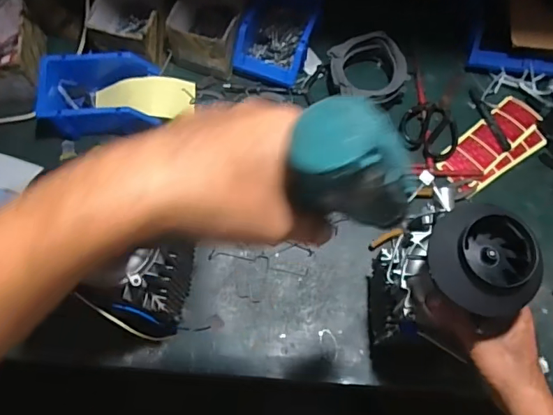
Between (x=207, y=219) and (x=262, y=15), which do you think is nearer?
(x=207, y=219)

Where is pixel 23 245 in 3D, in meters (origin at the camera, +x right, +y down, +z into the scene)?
(-0.102, 0.016, 0.198)

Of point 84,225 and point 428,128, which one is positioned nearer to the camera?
point 84,225

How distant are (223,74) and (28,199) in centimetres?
68.4

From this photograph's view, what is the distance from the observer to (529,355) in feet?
1.494

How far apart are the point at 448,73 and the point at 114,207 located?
2.696ft

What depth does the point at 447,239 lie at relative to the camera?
0.430 meters

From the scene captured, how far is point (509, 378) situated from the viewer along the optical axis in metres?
0.440

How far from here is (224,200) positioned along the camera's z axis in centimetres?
23.3

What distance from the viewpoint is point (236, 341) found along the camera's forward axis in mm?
709

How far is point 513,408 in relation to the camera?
428mm

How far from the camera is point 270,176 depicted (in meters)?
0.251

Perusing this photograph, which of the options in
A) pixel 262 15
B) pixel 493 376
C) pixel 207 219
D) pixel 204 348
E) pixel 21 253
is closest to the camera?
pixel 21 253

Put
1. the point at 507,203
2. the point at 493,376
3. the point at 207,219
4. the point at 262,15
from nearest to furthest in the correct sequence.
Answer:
the point at 207,219 → the point at 493,376 → the point at 507,203 → the point at 262,15

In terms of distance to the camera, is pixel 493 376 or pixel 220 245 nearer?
pixel 493 376

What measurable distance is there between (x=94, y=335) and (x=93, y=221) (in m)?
1.186

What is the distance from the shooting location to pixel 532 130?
83.8cm

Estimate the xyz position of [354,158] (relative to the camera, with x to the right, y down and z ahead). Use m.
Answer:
(0.037, -0.023, 0.227)

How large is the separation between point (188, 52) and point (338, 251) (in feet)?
1.390

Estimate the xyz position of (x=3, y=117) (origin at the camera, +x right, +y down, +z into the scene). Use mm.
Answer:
(-466, -154, 846)

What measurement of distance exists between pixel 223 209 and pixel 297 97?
2.105 feet

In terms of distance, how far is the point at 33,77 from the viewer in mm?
807

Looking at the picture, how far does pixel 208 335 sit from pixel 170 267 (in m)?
0.170
